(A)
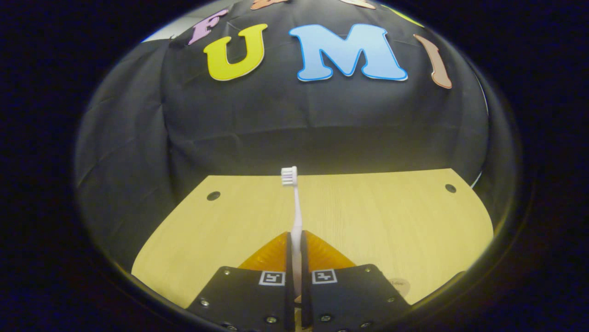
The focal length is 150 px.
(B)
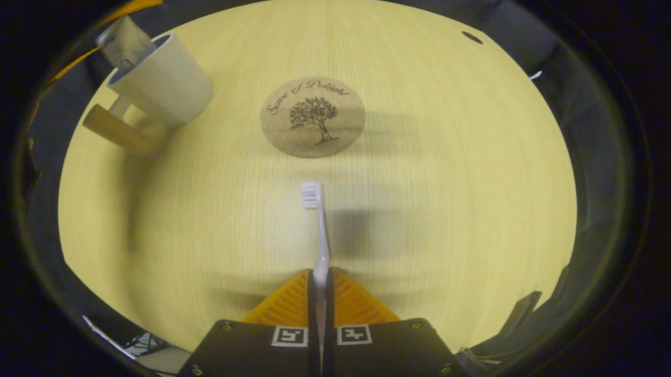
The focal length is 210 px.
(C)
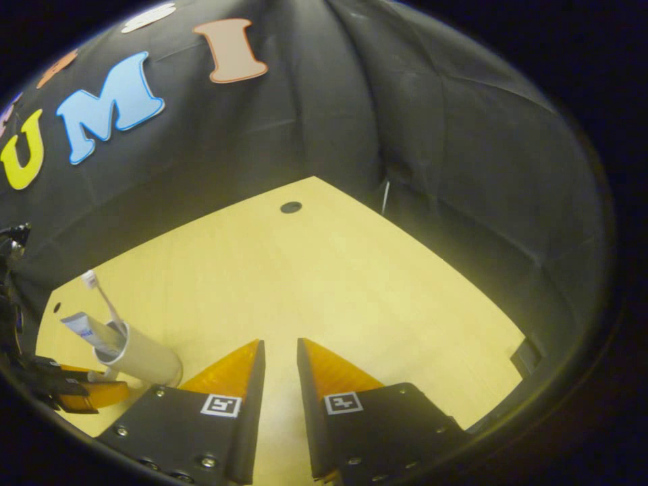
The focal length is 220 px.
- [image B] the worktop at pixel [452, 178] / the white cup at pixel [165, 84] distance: 23 centimeters.
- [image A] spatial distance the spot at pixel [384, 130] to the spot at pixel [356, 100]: 14 centimeters.
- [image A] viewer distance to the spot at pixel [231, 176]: 63 centimeters.
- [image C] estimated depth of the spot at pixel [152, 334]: 25 centimeters.
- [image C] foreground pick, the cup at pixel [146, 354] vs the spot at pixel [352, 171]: The cup at pixel [146, 354].
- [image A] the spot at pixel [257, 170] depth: 64 centimeters.
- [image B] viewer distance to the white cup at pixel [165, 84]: 9 centimeters.
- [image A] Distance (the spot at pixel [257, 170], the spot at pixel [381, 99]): 56 centimeters.
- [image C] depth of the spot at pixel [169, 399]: 5 centimeters.
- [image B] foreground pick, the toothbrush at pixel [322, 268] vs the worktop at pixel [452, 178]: The toothbrush.
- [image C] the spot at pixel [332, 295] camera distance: 29 centimeters.
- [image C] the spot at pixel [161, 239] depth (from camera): 51 centimeters.
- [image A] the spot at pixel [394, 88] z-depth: 30 centimeters.
